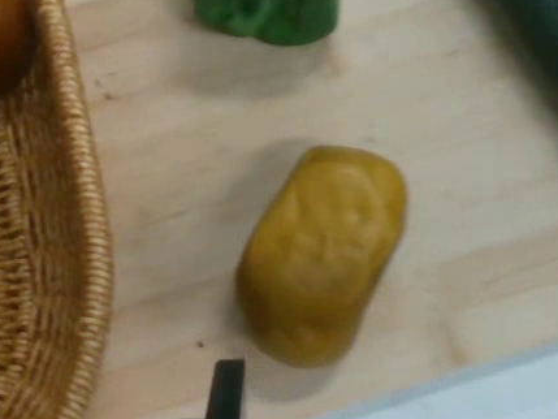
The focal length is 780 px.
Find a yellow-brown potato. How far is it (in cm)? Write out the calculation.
Position in the image: (318, 253)
Edge pixels: (271, 354), (364, 151)
Size in the image = √((364 - 271)² + (354 - 151)²) = 223 px
Actual size ≈ 8.8 cm
Depth = focal length · actual size / size in the image = 780 · 8.8 / 223 = 30.8 cm
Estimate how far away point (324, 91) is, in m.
0.360
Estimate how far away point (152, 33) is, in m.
0.366
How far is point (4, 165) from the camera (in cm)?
34.6
